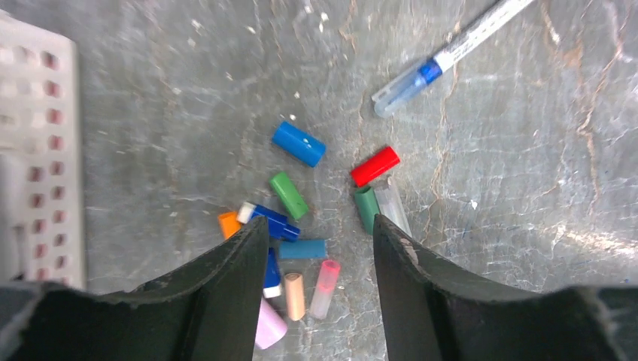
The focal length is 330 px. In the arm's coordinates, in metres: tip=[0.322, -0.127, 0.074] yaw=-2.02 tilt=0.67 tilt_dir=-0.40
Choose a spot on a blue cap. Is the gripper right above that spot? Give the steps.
Blue cap: pixel (293, 139)
Spot straight below the gripper: (324, 189)
Gap right in the image ≈ -0.017 m
Gap up in the image ≈ 0.033 m
Image right, in the arm's axes = (cos(yaw), sin(yaw)) = (cos(-2.02), sin(-2.02)) = (-0.434, -0.901)
Image up, in the arm's axes = (-sin(yaw), cos(yaw)) = (0.901, -0.434)
Move = gap right * image right + gap up * image up = -0.017 * (-0.434, -0.901) + 0.033 * (0.901, -0.434) = (0.037, 0.001) m
Goal = tip + move = (0.322, -0.127) + (0.037, 0.001) = (0.359, -0.126) m
Length of the move = sqrt(0.037^2 + 0.001^2) = 0.037 m
Lined up (within 0.02 m)? 0.037 >= 0.02, so no
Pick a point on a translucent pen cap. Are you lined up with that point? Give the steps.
Translucent pen cap: pixel (331, 267)
Spot straight below the gripper: (324, 189)
Gap right in the image ≈ 0.005 m
Gap up in the image ≈ -0.053 m
Image right, in the arm's axes = (cos(yaw), sin(yaw)) = (cos(-2.02), sin(-2.02)) = (-0.434, -0.901)
Image up, in the arm's axes = (-sin(yaw), cos(yaw)) = (0.901, -0.434)
Move = gap right * image right + gap up * image up = 0.005 * (-0.434, -0.901) + (-0.053) * (0.901, -0.434) = (-0.050, 0.018) m
Goal = tip + move = (0.322, -0.127) + (-0.050, 0.018) = (0.272, -0.109) m
Length of the move = sqrt((-0.050)^2 + 0.018^2) = 0.053 m
Lined up (within 0.02 m)? 0.053 >= 0.02, so no
